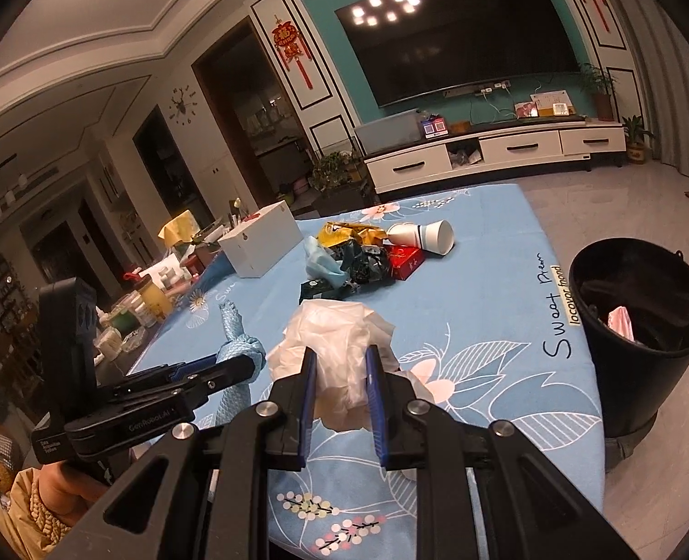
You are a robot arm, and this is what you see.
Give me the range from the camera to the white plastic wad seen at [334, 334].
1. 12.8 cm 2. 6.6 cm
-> 1
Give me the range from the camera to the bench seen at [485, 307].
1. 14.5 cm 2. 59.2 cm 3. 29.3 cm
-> 3
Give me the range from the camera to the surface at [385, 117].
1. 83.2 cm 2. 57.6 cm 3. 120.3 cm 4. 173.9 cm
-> 4
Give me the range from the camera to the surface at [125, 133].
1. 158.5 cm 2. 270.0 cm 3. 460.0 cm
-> 2
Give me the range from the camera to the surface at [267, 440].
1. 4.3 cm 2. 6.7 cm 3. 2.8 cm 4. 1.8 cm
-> 2
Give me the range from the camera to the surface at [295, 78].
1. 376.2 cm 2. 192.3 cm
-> 2
